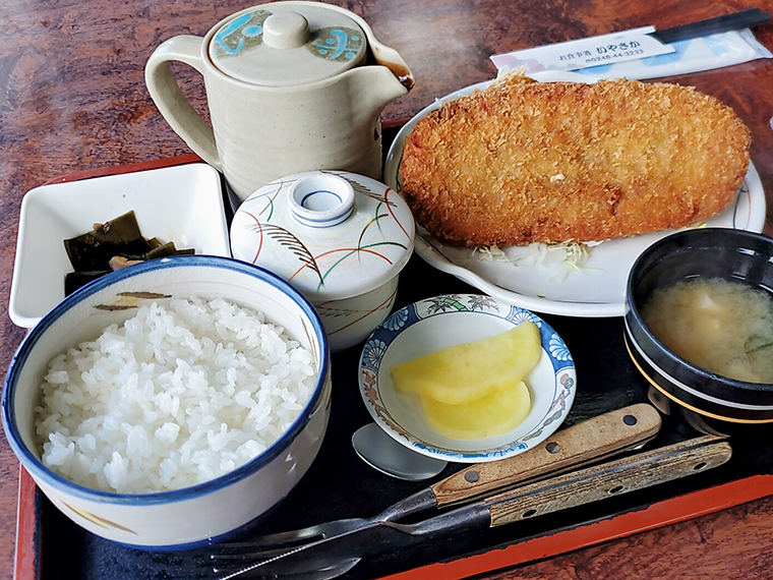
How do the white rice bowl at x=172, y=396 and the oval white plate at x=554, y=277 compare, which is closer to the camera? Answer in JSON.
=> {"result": "white rice bowl"}
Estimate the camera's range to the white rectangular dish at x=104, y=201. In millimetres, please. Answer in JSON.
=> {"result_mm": 599}
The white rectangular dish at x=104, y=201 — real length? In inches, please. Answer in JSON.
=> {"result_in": 5.0}
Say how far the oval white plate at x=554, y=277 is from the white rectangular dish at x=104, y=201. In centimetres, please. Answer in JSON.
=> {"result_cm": 26.5}
